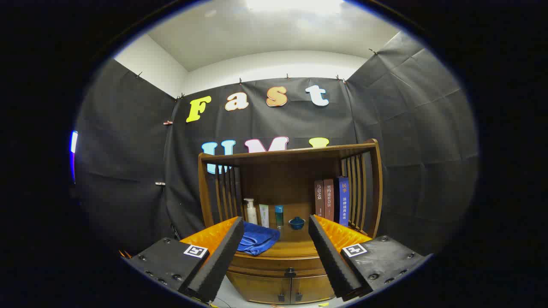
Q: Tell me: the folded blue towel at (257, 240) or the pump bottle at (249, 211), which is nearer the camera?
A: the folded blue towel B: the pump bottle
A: A: the folded blue towel
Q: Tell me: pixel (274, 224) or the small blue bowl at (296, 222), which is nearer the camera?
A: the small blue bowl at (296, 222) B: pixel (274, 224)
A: A: the small blue bowl at (296, 222)
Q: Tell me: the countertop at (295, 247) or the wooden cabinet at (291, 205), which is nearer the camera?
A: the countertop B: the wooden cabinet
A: A: the countertop
